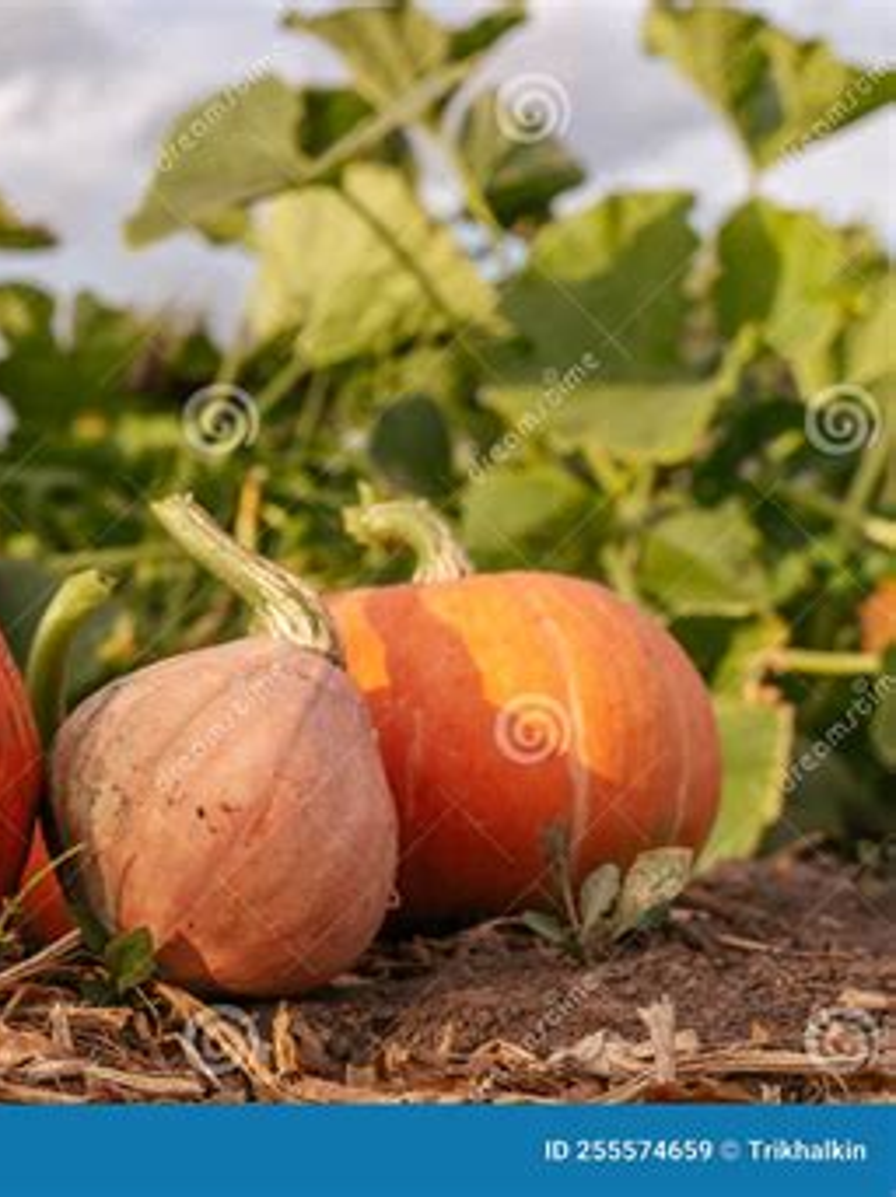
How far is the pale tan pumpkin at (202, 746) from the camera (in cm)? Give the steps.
Edge pixels: (189, 496), (189, 987)
Actual size: about 18.4 cm
Size in the image = 987 - 496 = 491 px
Focal length: about 3850 px
Distance from the camera = focal length * actual size / size in the image = 3850 * 18.4 / 491 = 144.3 cm
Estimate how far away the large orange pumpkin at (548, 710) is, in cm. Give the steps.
Edge pixels: (423, 500), (423, 925)
Actual size: about 17.7 cm
Size in the image = 925 - 500 = 425 px
Distance from the camera = focal length * actual size / size in the image = 3850 * 17.7 / 425 = 160.3 cm
